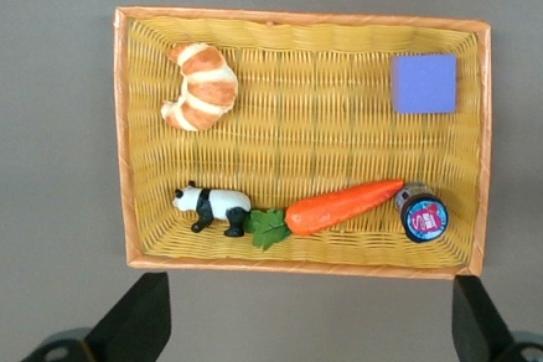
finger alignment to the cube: 10 centimetres to the right, then 8 centimetres up
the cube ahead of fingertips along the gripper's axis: 35 centimetres
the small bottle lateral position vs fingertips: 10 centimetres to the right
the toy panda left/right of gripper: left
